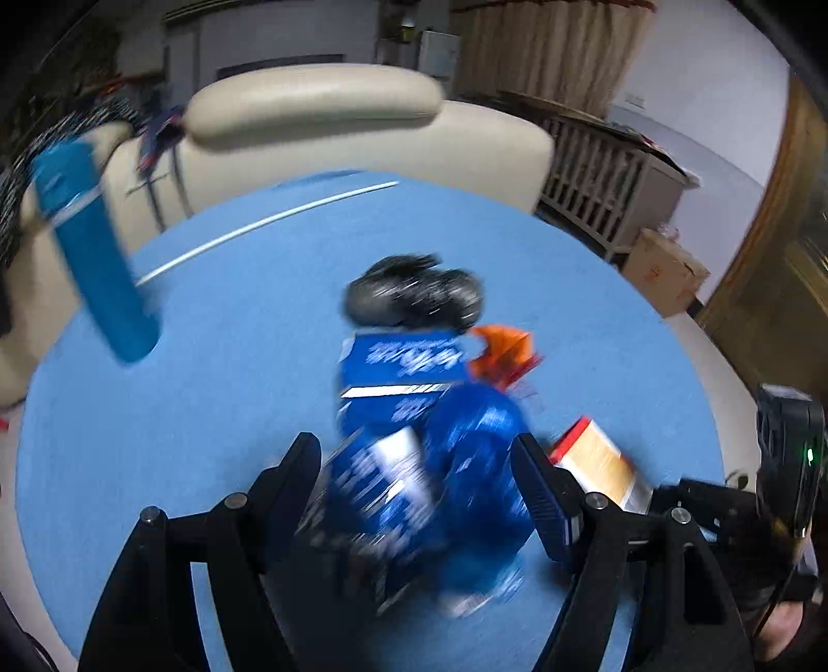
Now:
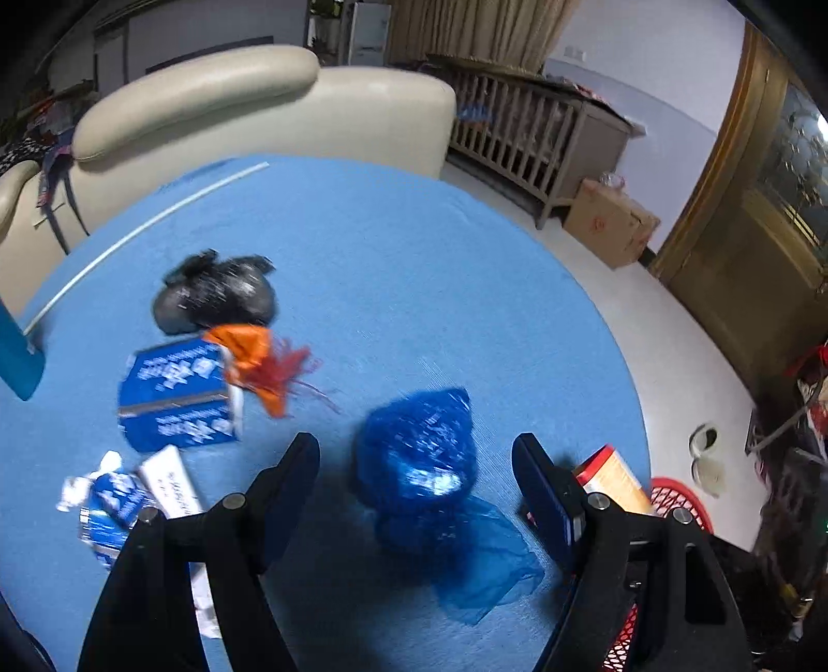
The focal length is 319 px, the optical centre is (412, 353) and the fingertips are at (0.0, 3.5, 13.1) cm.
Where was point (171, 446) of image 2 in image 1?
[408, 430]
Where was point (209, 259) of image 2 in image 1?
[426, 263]
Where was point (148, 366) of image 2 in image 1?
[375, 350]
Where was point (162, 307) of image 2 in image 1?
[366, 298]
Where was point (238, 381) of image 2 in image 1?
[475, 375]
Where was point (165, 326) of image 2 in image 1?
[365, 316]
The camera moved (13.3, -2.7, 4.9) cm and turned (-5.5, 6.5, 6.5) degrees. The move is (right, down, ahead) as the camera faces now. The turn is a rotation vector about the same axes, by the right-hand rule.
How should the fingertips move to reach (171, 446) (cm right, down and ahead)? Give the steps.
Match in image 1: (408, 430)
Lens distortion: too large to triangulate
Depth by eye ≈ 15.9 cm
Right of the camera ≈ -16.0 cm
Down from the camera ≈ 6.2 cm
From the fingertips = (right, down, depth) − fingertips = (-16.0, 6.2, 15.9) − (0.0, 3.5, 13.1) = (-16.0, 2.7, 2.8) cm
If I closed now, would that point be between the fingertips? no
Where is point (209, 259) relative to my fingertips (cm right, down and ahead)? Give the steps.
Match in image 1: (426, 263)
Lens distortion: too large to triangulate
Depth by eye ≈ 20.8 cm
Right of the camera ≈ -16.1 cm
Down from the camera ≈ -7.6 cm
From the fingertips = (right, down, depth) − fingertips = (-16.1, -7.6, 20.8) − (0.0, 3.5, 13.1) = (-16.1, -11.1, 7.7) cm
If I closed now, would that point be between the fingertips? no
